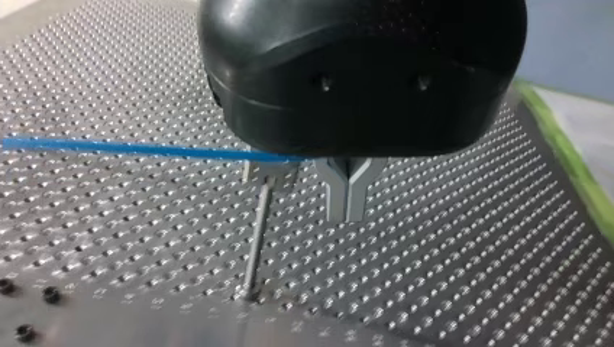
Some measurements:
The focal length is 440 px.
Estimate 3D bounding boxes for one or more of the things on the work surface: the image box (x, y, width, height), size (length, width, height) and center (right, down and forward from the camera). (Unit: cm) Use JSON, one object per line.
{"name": "metal rod", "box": [242, 178, 33, 123], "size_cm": [0.9, 0.9, 10.6], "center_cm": [-3.4, 4.9, 29.8]}

